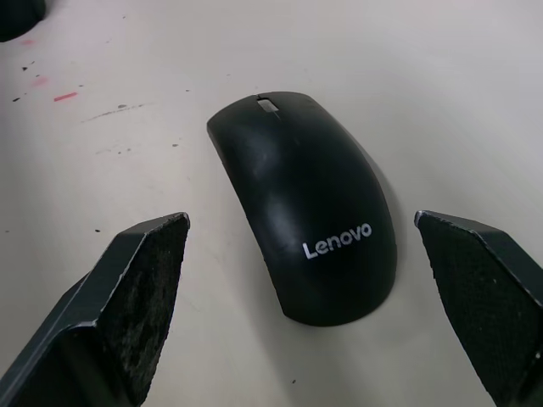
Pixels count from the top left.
[request] How far is the surface at (272, 156) from where the picture was taken?
[reply] 13.5 cm
[request] camera to the surface at (153, 119) distance pls
[reply] 17.3 cm
[request] Relative to the camera, is the surface at (288, 356) farther off than the surface at (495, 248)? (Y/N)
[reply] Y
[request] Does the surface at (129, 251) lie beyond 5 cm of the camera? (Y/N)
[reply] Y
[request] Which is nearer to us in this shot, the surface at (509, 322) or the surface at (306, 239)?
[reply] the surface at (509, 322)
[request] distance the surface at (153, 119) and the surface at (306, 239)
[reply] 10.7 cm
